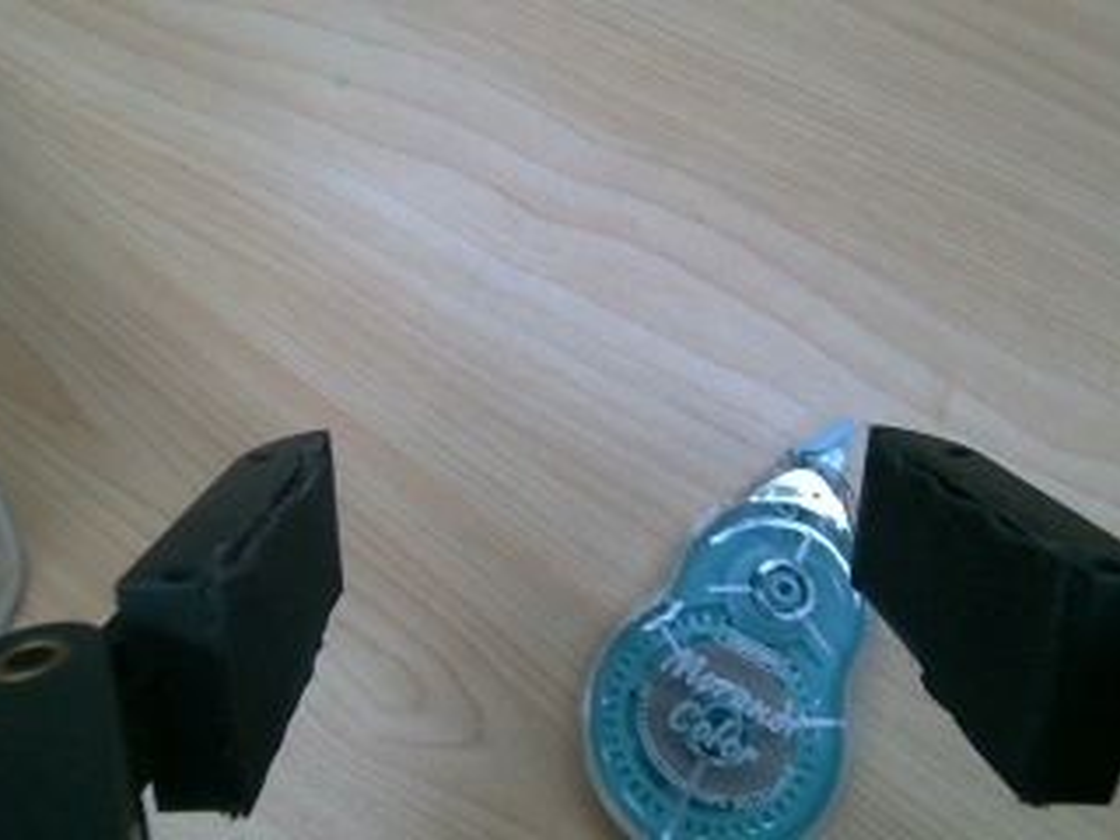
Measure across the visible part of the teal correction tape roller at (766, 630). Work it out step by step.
True span ≈ 4.8 cm
Edge pixels: (617, 630), (862, 630)
Apparent span = 862 − 617 = 245 px
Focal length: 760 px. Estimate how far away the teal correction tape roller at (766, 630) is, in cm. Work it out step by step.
Depth = focal length × true span / apparent span = 760 × 4.8 / 245 = 14.9 cm
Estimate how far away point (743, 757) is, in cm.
13.8
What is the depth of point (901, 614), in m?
0.09
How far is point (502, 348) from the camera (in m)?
0.18
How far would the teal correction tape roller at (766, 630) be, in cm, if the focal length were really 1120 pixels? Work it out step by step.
Depth = focal length × true span / apparent span = 1120 × 4.8 / 245 = 21.9 cm
